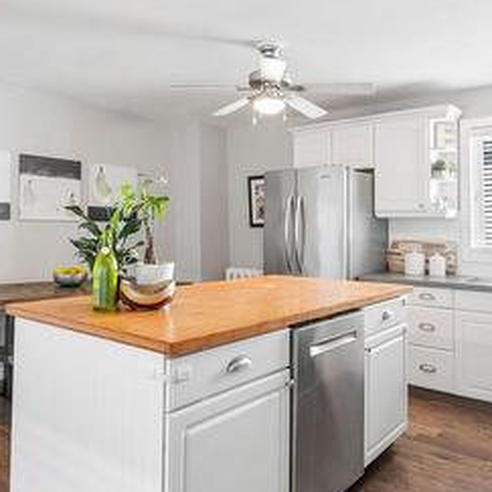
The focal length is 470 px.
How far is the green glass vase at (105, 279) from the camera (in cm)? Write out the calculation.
Endpoints: (105, 247), (105, 311)
Actual size ≈ 24.4 cm
Size in pixels = 311 − 247 = 64 px
Depth = focal length × actual size / size in pixels = 470 × 24.4 / 64 = 179.2 cm
